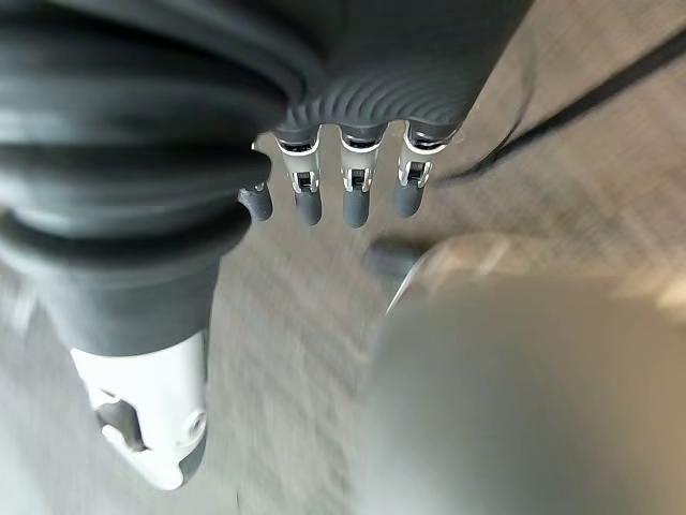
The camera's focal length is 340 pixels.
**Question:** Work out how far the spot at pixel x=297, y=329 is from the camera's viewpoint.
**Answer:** 65.3 centimetres

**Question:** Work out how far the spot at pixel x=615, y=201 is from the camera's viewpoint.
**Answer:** 53.1 centimetres

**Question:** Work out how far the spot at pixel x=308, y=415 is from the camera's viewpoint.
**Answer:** 68.3 centimetres

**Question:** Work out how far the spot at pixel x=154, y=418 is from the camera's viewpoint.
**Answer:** 7.6 centimetres

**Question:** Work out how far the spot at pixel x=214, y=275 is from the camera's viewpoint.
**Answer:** 7.1 centimetres

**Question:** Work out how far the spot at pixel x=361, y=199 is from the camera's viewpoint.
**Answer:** 19.1 centimetres

